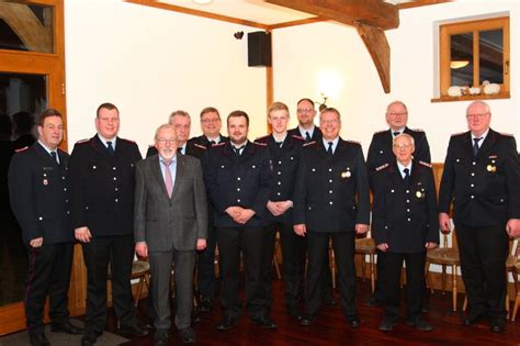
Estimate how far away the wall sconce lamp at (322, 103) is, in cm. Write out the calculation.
Endpoints: (322, 92), (320, 112)
Real span ~ 22.7 cm
Span in pixels = sqrt((322 - 320)**2 + (112 - 92)**2) = 20 px
Focal length ~ 580 px
Depth = focal length * real span / span in pixels = 580 * 22.7 / 20 = 658.3 cm
